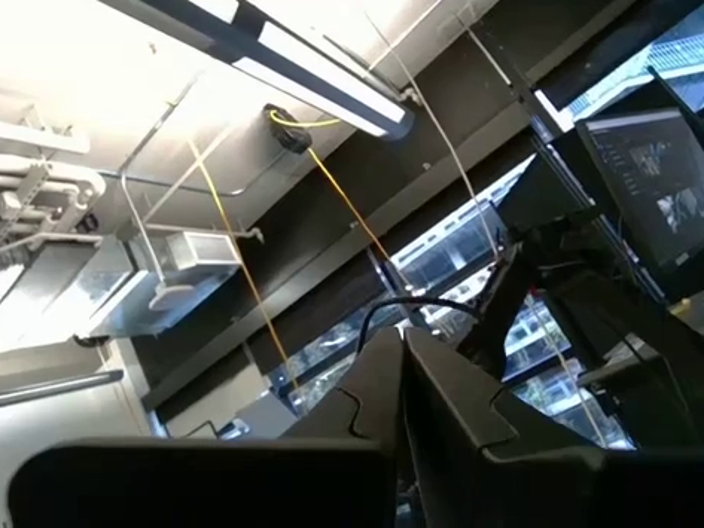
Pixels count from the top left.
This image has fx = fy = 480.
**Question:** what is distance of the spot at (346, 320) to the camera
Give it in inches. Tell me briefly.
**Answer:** The camera is separated from the spot at (346, 320) by 150.5 inches.

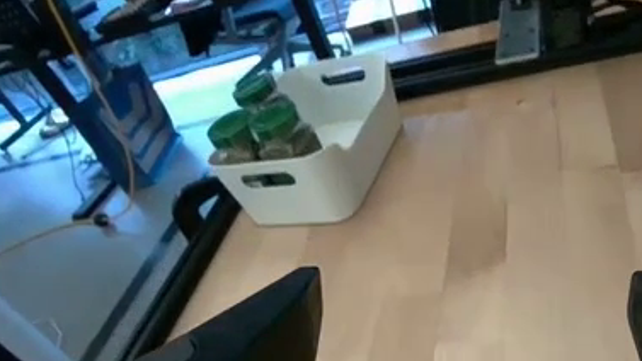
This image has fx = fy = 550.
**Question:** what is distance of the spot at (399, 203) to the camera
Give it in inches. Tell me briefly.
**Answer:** The camera is separated from the spot at (399, 203) by 20.3 inches.

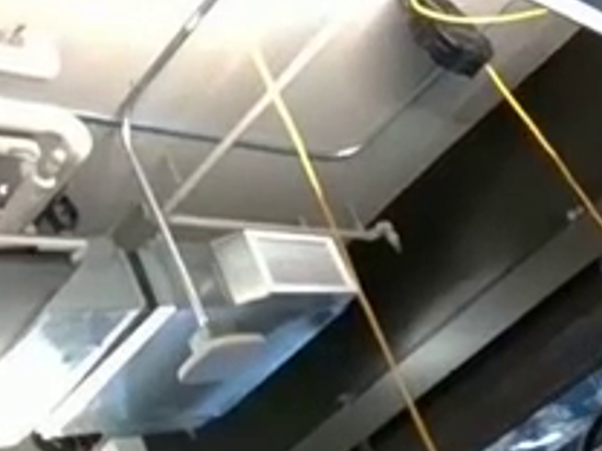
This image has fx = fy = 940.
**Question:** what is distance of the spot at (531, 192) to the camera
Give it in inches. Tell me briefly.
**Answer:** The camera is separated from the spot at (531, 192) by 146.4 inches.

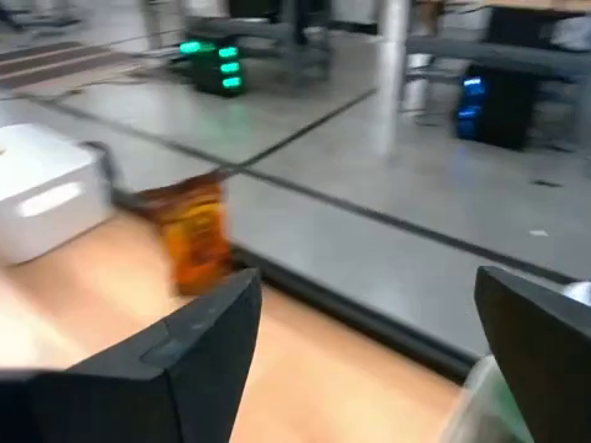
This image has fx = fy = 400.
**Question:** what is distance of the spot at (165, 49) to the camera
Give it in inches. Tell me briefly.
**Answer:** The camera is separated from the spot at (165, 49) by 189.8 inches.

